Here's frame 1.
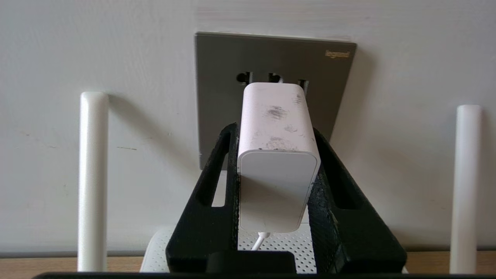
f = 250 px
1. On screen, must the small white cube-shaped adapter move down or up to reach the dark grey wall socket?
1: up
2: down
1: up
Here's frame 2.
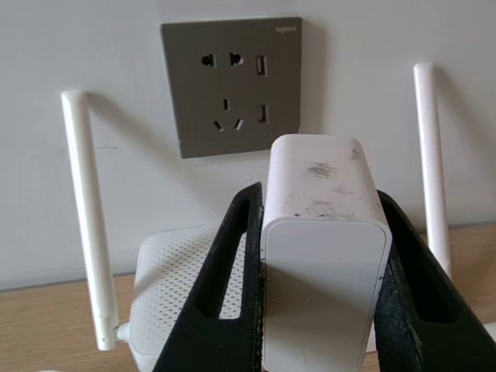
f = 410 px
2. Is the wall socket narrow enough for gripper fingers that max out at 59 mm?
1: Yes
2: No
2: No
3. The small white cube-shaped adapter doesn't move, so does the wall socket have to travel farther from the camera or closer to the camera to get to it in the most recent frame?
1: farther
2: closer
2: closer
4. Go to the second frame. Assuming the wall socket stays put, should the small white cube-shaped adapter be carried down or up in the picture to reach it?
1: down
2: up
2: up
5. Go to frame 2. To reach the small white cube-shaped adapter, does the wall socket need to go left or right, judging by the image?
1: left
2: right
2: right
